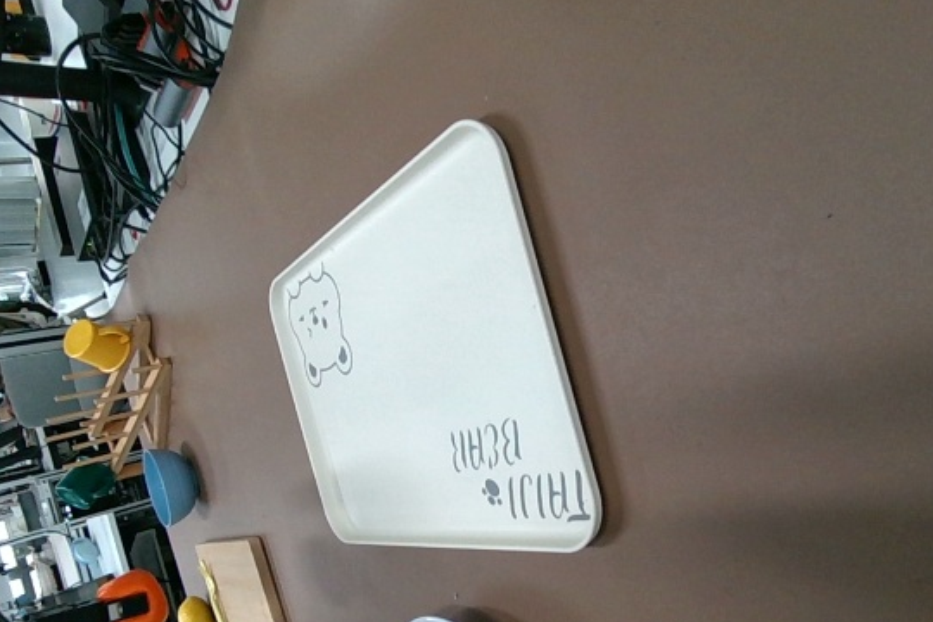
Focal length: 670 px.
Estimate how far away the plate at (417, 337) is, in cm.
48.3
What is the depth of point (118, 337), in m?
1.09
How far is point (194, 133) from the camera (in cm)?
76.4
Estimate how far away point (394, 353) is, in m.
0.52
